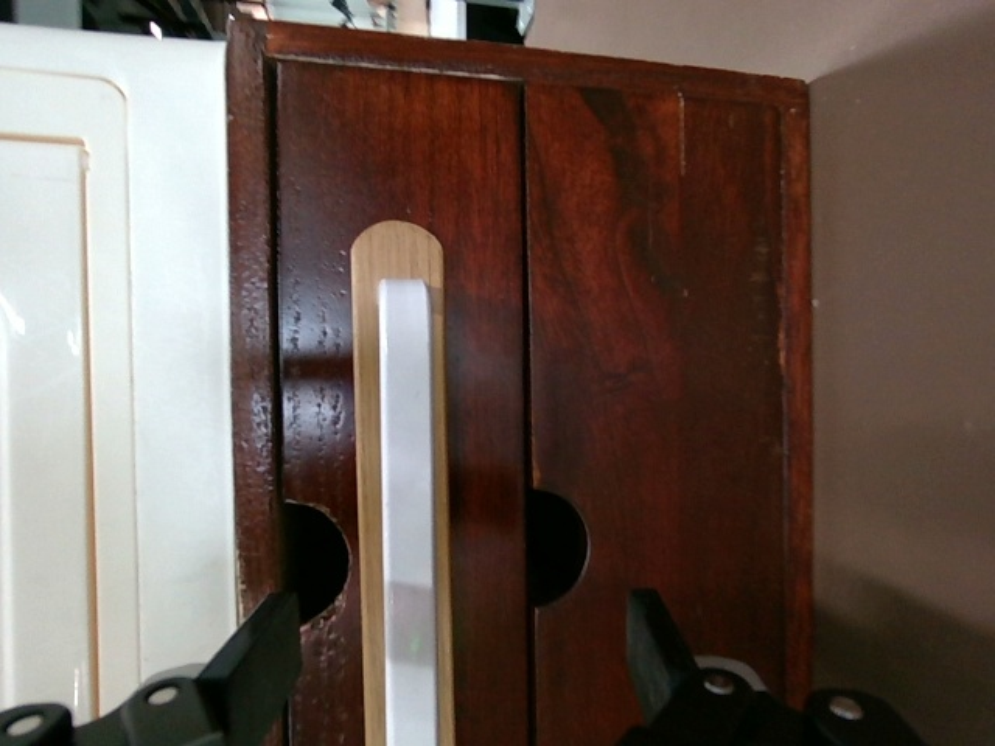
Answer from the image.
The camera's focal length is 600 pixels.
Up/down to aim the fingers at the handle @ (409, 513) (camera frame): up
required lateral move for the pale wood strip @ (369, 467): left
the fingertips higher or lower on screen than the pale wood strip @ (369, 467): lower
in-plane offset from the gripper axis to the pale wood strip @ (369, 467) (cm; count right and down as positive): -2.9, -2.1
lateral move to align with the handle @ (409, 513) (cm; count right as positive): -1.3
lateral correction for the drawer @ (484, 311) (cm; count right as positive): +0.7
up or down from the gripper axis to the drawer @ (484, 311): up
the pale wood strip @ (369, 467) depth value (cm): 18.9
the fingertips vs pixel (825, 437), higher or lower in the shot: lower
